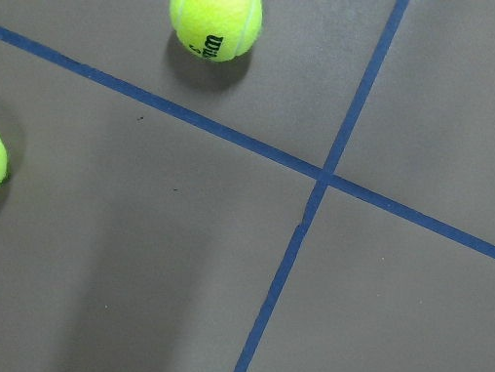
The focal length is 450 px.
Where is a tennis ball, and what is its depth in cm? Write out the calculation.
Location: (216, 29)
Endpoints: (175, 30), (259, 30)
Apparent size = 259 − 175 = 84 px
Actual size ≈ 6.1 cm
Depth = focal length × actual size ÷ apparent size = 450 × 6.1 ÷ 84 = 32.7 cm
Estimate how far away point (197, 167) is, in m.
0.37
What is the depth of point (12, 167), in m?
0.37
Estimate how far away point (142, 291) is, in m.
0.37
